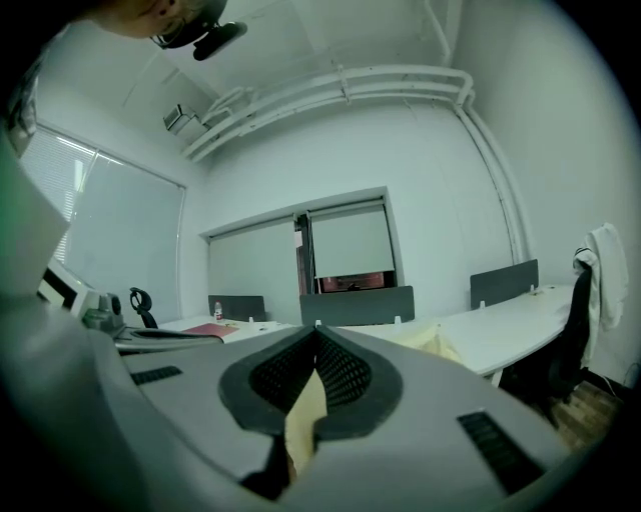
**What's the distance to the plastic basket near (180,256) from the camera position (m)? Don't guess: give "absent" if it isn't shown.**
absent

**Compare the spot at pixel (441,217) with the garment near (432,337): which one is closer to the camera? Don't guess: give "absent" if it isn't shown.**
garment near (432,337)

